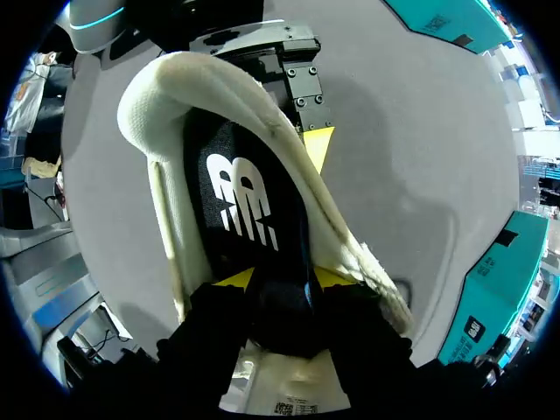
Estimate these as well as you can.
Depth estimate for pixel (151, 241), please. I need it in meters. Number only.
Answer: 0.162
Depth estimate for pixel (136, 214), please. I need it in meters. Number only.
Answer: 0.157
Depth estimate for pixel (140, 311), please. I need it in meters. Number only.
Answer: 0.178
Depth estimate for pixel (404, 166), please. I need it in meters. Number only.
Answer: 0.155
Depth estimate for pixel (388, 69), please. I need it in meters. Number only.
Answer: 0.140
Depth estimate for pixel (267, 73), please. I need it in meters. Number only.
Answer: 0.142
